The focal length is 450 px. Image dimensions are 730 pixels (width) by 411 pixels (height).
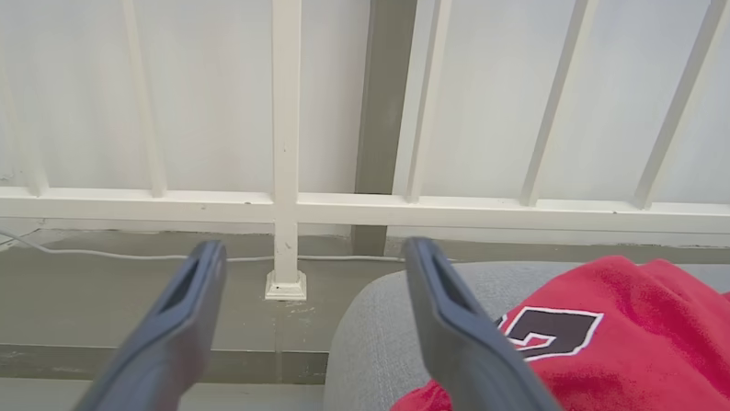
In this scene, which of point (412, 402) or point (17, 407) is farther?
point (17, 407)

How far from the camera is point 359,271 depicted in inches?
33.94

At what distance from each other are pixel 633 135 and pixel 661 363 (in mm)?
930

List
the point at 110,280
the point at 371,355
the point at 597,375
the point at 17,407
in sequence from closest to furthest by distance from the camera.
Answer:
the point at 597,375 < the point at 371,355 < the point at 17,407 < the point at 110,280

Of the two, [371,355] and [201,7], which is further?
[201,7]

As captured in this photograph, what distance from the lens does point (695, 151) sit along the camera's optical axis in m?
1.024

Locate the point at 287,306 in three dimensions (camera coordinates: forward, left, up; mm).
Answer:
(753, 132, -174)

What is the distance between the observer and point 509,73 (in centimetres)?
89.9

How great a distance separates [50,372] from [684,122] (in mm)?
1025

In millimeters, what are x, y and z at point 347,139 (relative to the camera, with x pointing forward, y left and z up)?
(943, 36, 136)

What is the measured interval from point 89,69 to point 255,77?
0.317 metres

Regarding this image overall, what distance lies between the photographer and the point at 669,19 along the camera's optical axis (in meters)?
0.889

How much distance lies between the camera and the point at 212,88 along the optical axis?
0.844 metres

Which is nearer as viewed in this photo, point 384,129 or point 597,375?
point 597,375

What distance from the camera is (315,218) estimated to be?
71.5 cm

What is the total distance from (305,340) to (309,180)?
39.1 cm

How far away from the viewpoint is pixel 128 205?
2.169 feet

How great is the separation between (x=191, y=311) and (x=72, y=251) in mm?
925

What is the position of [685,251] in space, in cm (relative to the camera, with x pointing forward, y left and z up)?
(88.7, -57.5, -8.4)

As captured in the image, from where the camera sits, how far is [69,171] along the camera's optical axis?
34.56 inches

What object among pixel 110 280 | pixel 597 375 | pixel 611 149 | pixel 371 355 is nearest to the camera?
pixel 597 375

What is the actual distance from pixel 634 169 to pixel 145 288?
1.014 meters

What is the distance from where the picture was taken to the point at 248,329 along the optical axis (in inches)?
27.37
